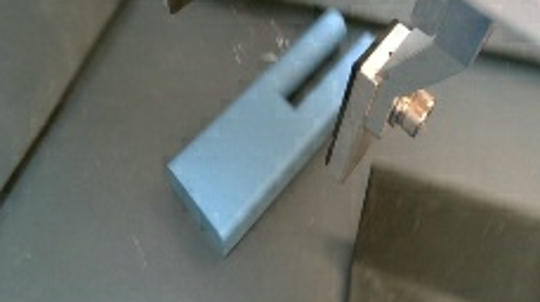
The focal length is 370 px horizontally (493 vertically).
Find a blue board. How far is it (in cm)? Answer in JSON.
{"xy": [236, 166], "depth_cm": 20.9}
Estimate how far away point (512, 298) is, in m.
0.17
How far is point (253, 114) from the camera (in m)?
0.23
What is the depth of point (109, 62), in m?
0.28
